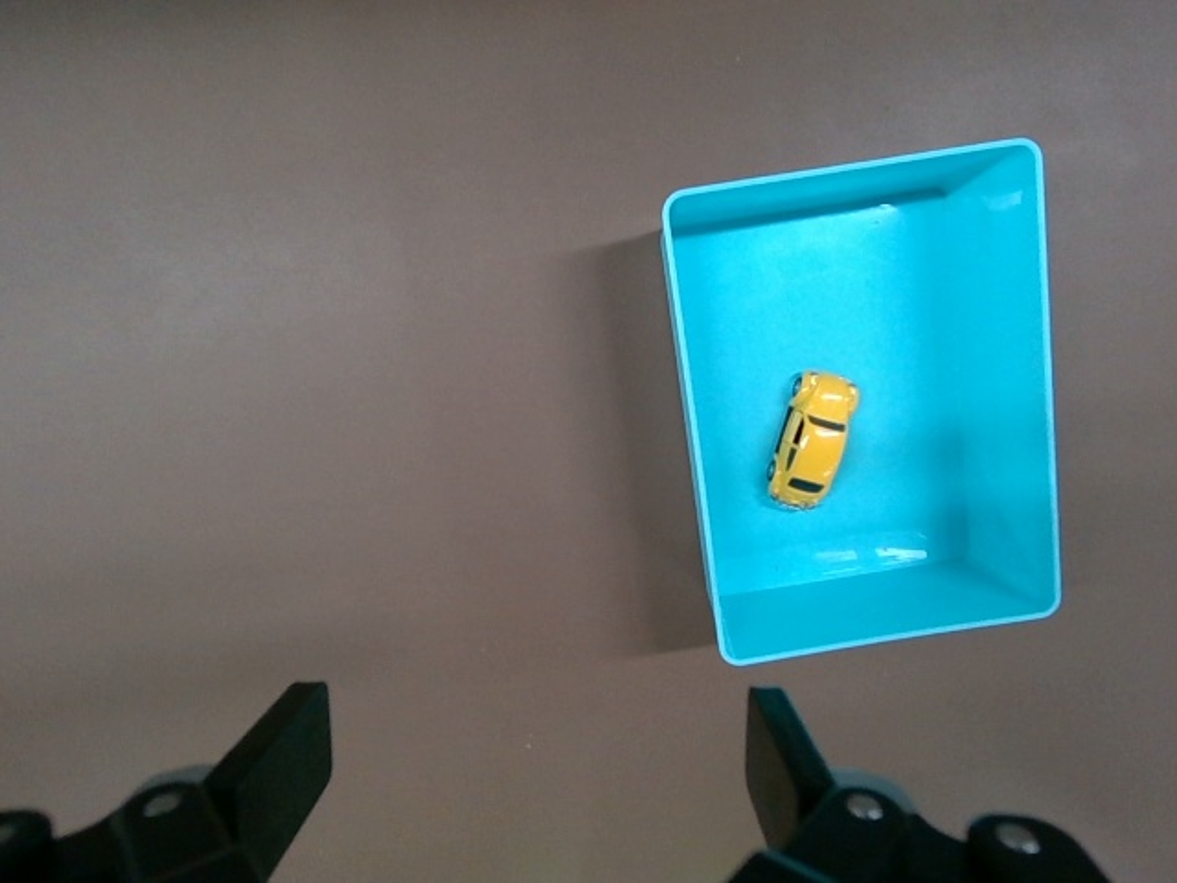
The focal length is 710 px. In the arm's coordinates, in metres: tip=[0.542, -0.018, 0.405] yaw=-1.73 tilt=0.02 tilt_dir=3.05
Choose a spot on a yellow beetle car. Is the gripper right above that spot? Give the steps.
Yellow beetle car: at (815, 427)
Going straight down, the gripper lands at: (573, 450)
Gap right in the picture ≈ 0.182 m
Gap up in the picture ≈ 0.019 m
Picture right, in the arm's axes = (cos(yaw), sin(yaw)) = (cos(-1.73), sin(-1.73)) = (-0.159, -0.987)
Picture up, in the arm's axes = (-sin(yaw), cos(yaw)) = (0.987, -0.159)
Move = gap right · picture right + gap up · picture up = 0.182 · (-0.159, -0.987) + 0.019 · (0.987, -0.159) = (-0.010, -0.183) m
Goal = tip + move = (0.542, -0.018) + (-0.010, -0.183) = (0.532, -0.201) m
Length of the move = √((-0.010)² + (-0.183)²) = 0.183 m
Lined up (within 0.02 m)? 0.183 ≥ 0.02, so no
